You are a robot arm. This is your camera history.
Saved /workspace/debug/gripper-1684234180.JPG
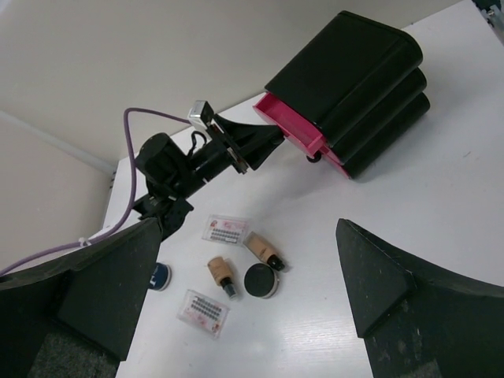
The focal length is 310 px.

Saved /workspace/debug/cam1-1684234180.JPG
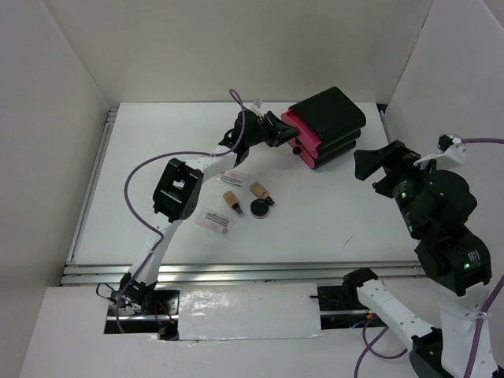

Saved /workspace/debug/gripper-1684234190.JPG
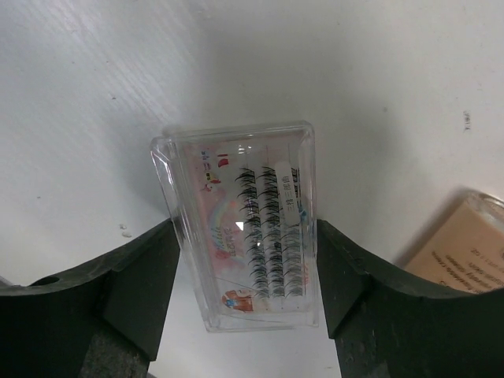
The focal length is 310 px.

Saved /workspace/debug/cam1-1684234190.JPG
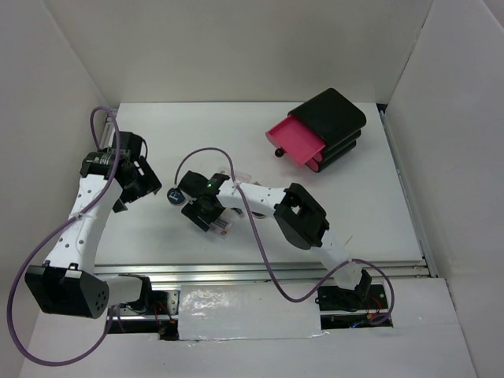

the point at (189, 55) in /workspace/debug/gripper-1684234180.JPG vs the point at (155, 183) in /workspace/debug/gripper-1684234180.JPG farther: point at (189, 55) in /workspace/debug/gripper-1684234180.JPG
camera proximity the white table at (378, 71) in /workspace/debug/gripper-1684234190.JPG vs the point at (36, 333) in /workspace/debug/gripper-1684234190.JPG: point at (36, 333) in /workspace/debug/gripper-1684234190.JPG
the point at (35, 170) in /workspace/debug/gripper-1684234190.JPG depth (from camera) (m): 0.133
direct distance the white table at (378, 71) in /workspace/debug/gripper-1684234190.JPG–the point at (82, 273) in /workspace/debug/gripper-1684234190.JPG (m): 0.114
